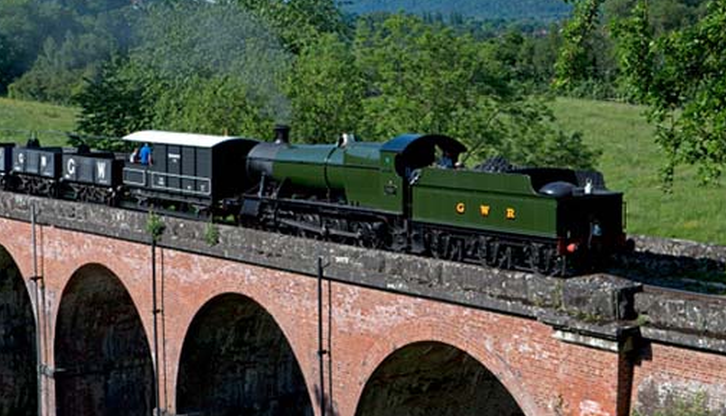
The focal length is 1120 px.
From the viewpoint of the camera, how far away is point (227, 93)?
37230 millimetres

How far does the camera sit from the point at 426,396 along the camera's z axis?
18.4 meters

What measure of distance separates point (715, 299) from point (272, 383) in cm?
1231

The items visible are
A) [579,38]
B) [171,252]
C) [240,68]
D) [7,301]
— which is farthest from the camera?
[240,68]

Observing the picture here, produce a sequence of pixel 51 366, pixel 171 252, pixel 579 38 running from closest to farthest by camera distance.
pixel 579 38 → pixel 171 252 → pixel 51 366

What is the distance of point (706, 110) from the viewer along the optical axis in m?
9.17

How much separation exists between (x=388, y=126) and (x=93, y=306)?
10.8m

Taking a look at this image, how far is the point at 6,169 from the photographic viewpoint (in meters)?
30.6

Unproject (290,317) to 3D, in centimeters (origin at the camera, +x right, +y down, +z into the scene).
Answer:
(-123, 186, 1917)

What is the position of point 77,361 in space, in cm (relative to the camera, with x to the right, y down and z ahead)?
(-674, 362, 2637)

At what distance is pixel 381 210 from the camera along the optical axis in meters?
19.3

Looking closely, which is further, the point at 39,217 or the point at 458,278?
the point at 39,217

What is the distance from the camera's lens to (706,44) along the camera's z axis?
928 cm

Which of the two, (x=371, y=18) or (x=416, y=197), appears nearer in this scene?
(x=416, y=197)

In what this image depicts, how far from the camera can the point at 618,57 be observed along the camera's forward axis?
9.59m

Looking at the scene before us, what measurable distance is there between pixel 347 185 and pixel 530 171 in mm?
4262

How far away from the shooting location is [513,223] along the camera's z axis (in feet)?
54.4

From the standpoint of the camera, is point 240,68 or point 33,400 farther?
point 240,68

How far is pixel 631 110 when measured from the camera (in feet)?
203

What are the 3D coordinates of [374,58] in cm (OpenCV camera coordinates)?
(35, -451, 3373)

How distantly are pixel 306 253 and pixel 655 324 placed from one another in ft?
22.0

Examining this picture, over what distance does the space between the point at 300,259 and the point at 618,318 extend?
6377mm

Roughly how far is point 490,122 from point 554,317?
64.5 feet
